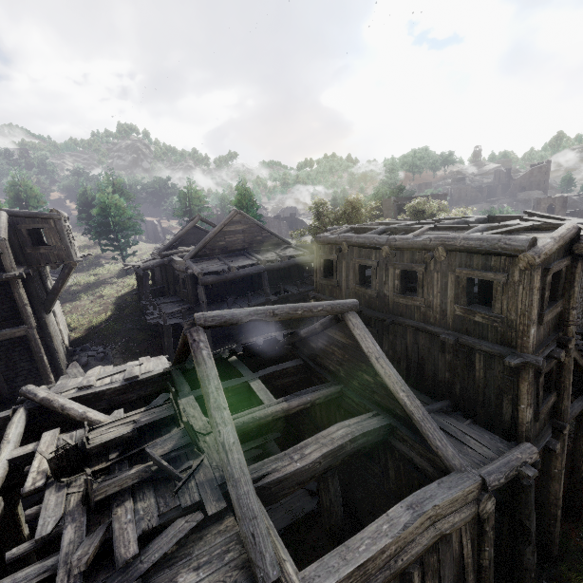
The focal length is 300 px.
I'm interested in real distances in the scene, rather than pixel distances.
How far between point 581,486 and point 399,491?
790 cm

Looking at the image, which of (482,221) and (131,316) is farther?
(131,316)

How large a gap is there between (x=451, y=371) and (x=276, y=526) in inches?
323

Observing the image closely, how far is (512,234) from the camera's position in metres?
9.20

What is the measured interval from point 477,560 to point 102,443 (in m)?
9.09

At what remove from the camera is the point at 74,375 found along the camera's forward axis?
41.3ft

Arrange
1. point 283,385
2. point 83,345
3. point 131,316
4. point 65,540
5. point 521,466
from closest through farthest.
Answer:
1. point 65,540
2. point 521,466
3. point 283,385
4. point 83,345
5. point 131,316

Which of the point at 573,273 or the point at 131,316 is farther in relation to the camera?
the point at 131,316

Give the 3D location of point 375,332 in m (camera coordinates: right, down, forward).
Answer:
(3.37, 1.65, 12.23)

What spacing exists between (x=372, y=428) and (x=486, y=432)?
3.29 meters

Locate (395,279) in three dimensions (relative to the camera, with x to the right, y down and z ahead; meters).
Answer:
(3.75, -0.43, 10.99)

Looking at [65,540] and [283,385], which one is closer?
[65,540]

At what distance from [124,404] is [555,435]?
47.7ft

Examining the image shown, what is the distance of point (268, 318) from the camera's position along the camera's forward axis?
8.58 meters

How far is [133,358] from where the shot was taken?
20041 millimetres

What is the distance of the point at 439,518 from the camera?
5973mm

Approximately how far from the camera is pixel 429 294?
32.6 feet

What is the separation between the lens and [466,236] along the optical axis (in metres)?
8.64

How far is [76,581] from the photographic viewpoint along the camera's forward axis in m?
4.85

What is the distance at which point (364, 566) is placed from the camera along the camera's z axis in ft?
16.5

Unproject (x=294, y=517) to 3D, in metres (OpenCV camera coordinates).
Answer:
(0.12, 8.27, 11.21)

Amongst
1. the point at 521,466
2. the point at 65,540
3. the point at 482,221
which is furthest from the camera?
the point at 482,221

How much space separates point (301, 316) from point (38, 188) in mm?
37547
